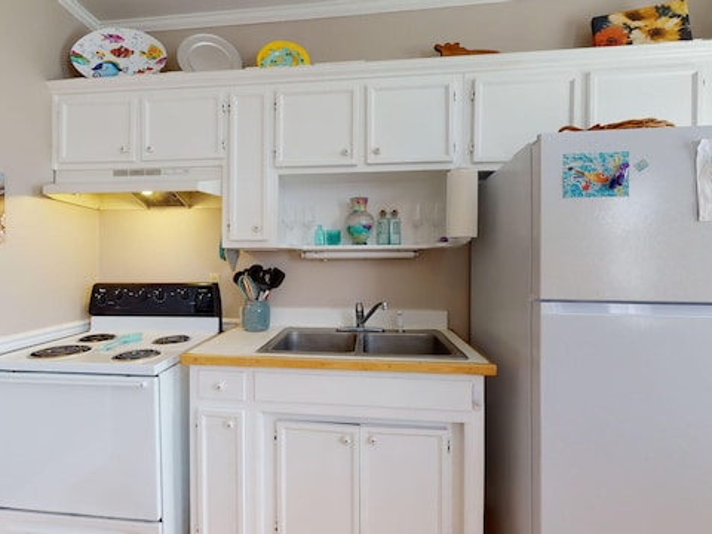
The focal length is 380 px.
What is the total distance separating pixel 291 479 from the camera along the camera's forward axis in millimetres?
1514

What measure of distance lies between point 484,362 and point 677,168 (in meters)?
0.85

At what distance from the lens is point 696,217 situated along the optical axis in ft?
3.98

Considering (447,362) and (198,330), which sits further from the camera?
(198,330)

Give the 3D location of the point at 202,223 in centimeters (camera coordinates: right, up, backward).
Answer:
(-91, 26, -217)

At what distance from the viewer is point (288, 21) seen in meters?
2.15

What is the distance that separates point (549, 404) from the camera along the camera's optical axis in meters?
1.26

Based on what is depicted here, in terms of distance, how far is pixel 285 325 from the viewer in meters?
2.17

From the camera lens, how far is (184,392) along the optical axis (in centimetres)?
162

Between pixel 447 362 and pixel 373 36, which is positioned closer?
pixel 447 362

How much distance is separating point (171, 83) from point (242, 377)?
147 cm

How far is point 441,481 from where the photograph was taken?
1.50 meters

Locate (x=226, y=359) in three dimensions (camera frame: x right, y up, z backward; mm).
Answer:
(-529, -374, -1494)

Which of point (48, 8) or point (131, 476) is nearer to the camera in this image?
point (131, 476)

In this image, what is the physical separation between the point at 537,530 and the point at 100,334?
2.14 m

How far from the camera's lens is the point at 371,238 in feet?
7.01

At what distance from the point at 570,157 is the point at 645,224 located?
11.5 inches

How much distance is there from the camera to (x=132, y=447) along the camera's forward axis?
4.65 ft

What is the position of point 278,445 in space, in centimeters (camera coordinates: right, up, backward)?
(-32, -72, -152)

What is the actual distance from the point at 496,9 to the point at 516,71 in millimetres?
595

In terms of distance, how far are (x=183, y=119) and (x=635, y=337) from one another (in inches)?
80.5
